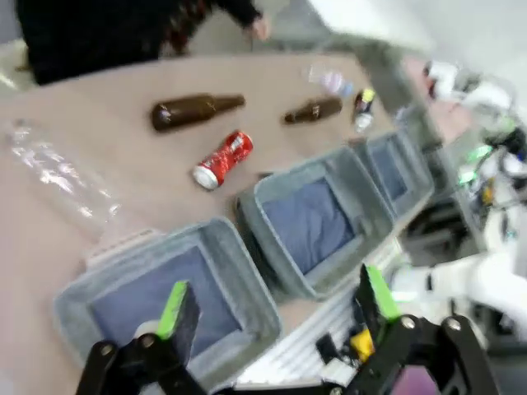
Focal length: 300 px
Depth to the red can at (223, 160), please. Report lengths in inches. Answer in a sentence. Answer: Relative to the camera, the red can at (223, 160) sits at a depth of 20.2 in.
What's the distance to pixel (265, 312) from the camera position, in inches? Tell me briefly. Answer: The depth of pixel (265, 312) is 17.9 in.
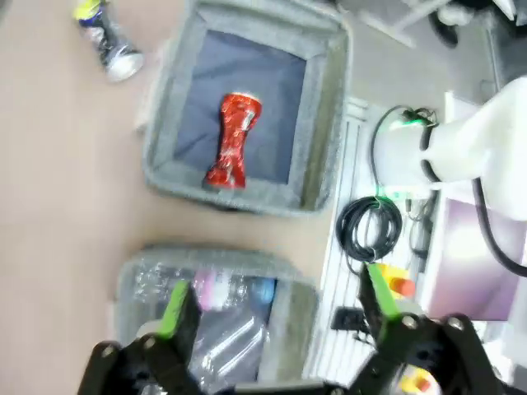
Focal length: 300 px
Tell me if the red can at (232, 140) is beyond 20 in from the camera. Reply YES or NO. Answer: NO
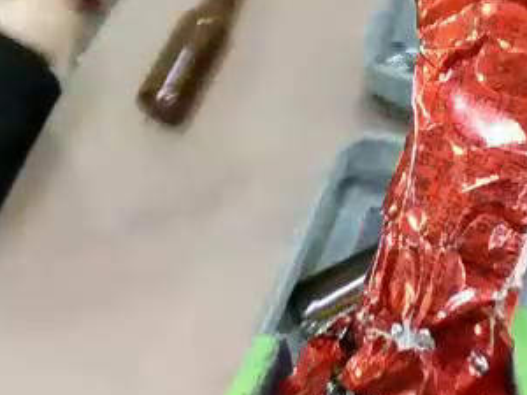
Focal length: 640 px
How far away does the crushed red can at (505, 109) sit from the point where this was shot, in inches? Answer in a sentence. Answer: The crushed red can at (505, 109) sits 4.5 in from the camera.
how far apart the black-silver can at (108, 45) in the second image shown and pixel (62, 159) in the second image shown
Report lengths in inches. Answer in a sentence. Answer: The real-world distance between the black-silver can at (108, 45) in the second image shown and pixel (62, 159) in the second image shown is approximately 6.1 in.
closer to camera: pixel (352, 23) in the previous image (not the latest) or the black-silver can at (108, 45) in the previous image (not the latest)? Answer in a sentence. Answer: Of pixel (352, 23) in the previous image (not the latest) and the black-silver can at (108, 45) in the previous image (not the latest), the camera is closer to the black-silver can at (108, 45) in the previous image (not the latest).
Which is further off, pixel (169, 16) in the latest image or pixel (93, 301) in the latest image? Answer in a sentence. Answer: Checking pixel (169, 16) in the latest image against pixel (93, 301) in the latest image, the farther from the camera turns out to be pixel (169, 16) in the latest image.
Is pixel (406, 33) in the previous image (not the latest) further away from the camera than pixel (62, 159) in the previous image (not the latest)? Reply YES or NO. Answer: YES
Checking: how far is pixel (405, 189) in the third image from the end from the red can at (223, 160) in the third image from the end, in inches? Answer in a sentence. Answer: The real-world distance between pixel (405, 189) in the third image from the end and the red can at (223, 160) in the third image from the end is approximately 24.8 in.
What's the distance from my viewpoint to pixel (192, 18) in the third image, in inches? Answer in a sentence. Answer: The distance from the camera to pixel (192, 18) in the third image comes out to 24.9 in.
